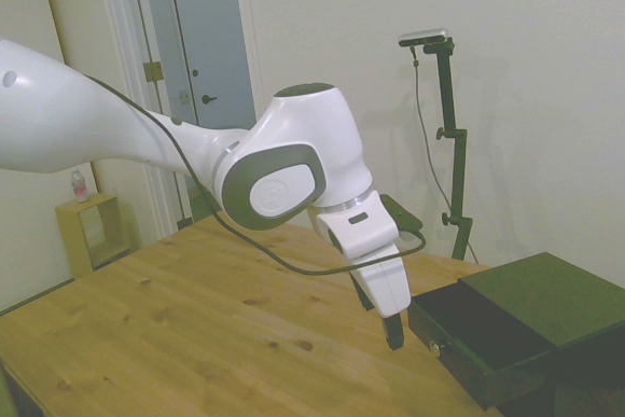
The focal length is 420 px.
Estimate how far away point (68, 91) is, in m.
0.356
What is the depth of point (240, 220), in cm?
43.2
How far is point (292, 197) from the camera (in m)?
0.431
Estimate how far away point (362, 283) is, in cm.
50.1
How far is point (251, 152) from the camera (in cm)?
42.8
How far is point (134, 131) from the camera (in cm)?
47.0
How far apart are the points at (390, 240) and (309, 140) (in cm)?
13.5
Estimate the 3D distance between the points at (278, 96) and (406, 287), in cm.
24.5
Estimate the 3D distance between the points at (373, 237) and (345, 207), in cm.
4.9
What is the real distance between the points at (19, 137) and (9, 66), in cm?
5.6
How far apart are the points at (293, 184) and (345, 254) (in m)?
0.094
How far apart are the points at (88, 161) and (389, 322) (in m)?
0.386
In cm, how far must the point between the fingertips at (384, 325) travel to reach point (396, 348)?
4.8
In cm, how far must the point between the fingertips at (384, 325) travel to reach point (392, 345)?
5.1
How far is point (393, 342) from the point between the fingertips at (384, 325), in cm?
5.3
